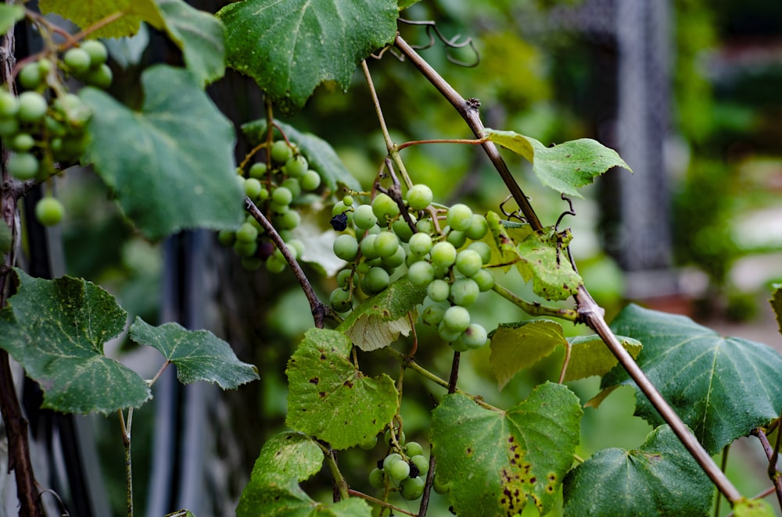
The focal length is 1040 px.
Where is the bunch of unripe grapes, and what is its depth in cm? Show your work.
Position in the image: (420, 256)
Opposite edges: (332, 211), (478, 294)
Size in the image = sqrt((478 - 332)^2 + (294 - 211)^2) = 168 px
Real size ≈ 9.7 cm
Distance = focal length * real size / size in the image = 1040 * 9.7 / 168 = 60.0 cm
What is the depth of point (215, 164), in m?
0.49
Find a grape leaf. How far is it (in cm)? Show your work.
Position in the image: (167, 155)
Opposite edges: (94, 88), (219, 229)
Size in the image = sqrt((219 - 94)^2 + (229 - 88)^2) = 188 px
Real size ≈ 8.8 cm
Distance = focal length * real size / size in the image = 1040 * 8.8 / 188 = 48.7 cm
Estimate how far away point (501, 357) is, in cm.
70.6
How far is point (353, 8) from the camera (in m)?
0.63
